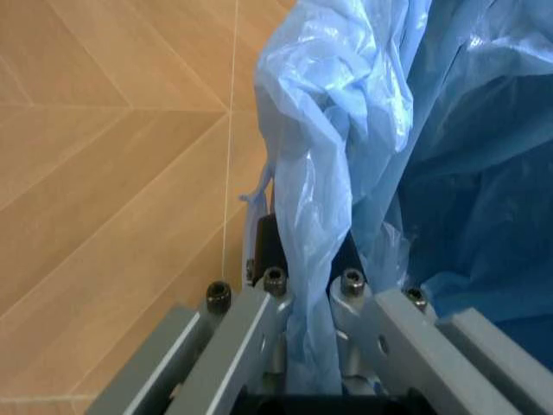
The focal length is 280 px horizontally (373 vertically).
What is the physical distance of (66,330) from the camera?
41.4 centimetres

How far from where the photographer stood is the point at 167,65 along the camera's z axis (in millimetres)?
632

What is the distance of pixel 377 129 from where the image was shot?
0.340ft

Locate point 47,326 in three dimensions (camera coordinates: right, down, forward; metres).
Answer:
(-0.341, 0.130, 0.415)

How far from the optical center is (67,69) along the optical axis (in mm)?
610

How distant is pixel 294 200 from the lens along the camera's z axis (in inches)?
3.51

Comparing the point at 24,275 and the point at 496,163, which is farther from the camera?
the point at 24,275

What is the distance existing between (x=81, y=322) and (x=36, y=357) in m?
0.061

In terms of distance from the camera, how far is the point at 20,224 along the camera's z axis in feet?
1.549

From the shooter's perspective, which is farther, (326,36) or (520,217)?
(520,217)

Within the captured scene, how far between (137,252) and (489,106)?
0.479 metres

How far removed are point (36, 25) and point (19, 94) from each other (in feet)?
0.554

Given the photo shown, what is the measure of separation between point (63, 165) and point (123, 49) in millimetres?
252

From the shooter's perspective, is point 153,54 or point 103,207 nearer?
point 103,207

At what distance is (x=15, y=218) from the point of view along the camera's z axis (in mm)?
475

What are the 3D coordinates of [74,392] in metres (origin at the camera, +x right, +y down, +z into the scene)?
(-0.280, 0.190, 0.387)

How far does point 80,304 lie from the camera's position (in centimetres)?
43.1
